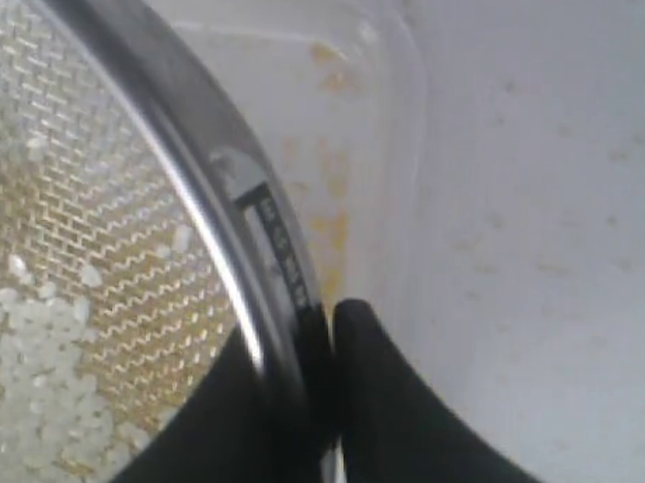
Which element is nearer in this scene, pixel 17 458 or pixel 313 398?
pixel 313 398

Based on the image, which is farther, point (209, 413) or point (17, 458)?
point (17, 458)

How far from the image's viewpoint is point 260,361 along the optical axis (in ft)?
0.29

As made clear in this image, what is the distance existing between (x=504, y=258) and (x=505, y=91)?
0.142 feet

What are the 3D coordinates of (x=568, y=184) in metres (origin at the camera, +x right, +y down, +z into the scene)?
(0.062, -0.015, 0.178)

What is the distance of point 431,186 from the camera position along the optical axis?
0.18m

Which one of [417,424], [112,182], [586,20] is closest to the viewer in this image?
[417,424]

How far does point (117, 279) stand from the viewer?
13.6cm

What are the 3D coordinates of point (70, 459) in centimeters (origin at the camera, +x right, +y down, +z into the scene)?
(-5.1, 4.4, 14.2)

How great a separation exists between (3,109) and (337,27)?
88mm

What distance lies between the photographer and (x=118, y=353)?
0.450 feet

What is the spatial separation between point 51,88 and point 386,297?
102 millimetres

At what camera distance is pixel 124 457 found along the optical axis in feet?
0.46

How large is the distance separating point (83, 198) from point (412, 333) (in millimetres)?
97

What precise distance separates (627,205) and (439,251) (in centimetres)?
4.7

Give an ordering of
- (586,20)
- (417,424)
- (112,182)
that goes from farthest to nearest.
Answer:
(586,20) → (112,182) → (417,424)

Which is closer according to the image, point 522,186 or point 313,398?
point 313,398

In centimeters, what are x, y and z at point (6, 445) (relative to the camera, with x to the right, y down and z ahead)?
(-6.6, 4.2, 14.5)

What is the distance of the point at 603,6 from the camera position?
0.17 meters

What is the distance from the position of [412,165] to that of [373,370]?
0.327 ft

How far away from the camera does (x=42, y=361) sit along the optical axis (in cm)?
14.1

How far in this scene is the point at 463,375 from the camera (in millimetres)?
190

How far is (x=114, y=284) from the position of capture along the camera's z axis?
0.14 metres
